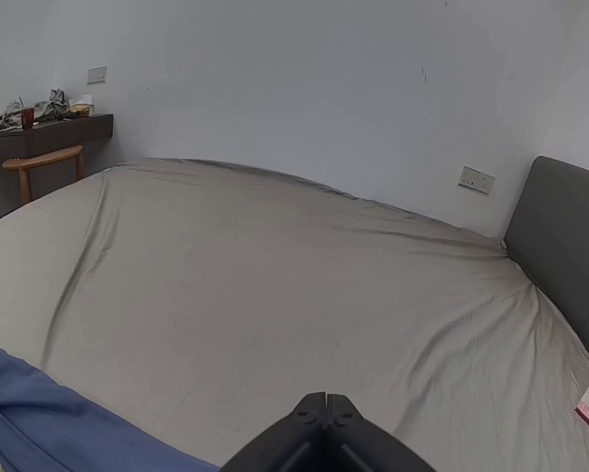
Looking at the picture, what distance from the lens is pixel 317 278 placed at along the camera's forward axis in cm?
66.5

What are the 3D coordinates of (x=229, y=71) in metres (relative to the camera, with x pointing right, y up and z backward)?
(-0.329, 0.808, -1.279)

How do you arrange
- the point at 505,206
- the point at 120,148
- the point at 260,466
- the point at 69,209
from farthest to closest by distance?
the point at 120,148 → the point at 505,206 → the point at 69,209 → the point at 260,466

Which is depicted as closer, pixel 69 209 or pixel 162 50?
pixel 69 209

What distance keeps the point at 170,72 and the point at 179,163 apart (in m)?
0.501

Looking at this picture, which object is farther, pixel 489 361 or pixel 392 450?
pixel 489 361

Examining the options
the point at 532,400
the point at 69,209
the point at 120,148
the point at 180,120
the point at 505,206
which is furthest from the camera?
the point at 120,148

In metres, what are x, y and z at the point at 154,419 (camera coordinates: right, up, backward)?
(-0.190, -0.228, -0.300)

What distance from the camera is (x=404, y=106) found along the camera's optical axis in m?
1.185

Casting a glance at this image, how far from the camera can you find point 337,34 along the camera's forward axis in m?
1.119

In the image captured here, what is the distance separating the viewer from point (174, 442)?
278 millimetres

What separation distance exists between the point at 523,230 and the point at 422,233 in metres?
0.546

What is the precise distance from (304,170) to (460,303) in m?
0.969

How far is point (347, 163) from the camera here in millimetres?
1344

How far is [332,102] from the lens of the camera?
124.9cm

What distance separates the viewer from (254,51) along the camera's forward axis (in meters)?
1.220

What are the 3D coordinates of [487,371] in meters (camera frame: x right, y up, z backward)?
(0.382, -0.260, -0.447)

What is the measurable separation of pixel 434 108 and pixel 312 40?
2.075 ft

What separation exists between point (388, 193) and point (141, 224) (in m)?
1.078

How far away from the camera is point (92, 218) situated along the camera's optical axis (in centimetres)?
77.2

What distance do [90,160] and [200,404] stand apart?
193.8 centimetres

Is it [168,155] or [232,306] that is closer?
[232,306]

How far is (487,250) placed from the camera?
110.8cm
